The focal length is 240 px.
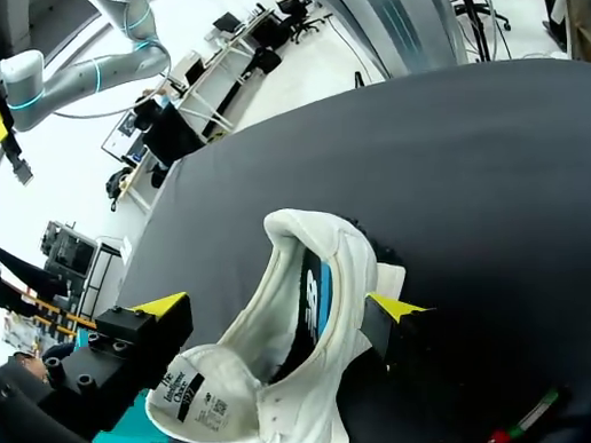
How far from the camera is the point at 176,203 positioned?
628 mm

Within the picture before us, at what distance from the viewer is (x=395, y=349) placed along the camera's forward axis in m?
0.074

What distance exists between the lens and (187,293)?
1.269 ft

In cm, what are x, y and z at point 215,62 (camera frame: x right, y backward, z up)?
(-109.1, -273.0, 223.2)

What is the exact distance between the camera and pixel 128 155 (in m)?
2.212

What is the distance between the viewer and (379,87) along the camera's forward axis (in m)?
0.323

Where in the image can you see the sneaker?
[292, 366]

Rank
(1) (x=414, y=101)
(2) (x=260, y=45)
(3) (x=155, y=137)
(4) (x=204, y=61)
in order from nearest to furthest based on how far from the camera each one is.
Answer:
(1) (x=414, y=101)
(3) (x=155, y=137)
(4) (x=204, y=61)
(2) (x=260, y=45)

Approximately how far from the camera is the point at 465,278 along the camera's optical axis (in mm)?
159

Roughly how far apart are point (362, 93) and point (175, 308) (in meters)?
0.387

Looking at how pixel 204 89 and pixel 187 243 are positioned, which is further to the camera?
pixel 204 89

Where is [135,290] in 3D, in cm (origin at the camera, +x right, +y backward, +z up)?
(-45.1, -56.4, -20.6)

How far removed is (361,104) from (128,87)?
10.774ft

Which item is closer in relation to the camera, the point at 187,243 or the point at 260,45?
the point at 187,243

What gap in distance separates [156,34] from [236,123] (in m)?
2.500

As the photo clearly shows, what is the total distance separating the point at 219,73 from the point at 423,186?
3962mm

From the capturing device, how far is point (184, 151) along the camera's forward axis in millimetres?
1958

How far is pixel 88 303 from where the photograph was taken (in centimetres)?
199.9
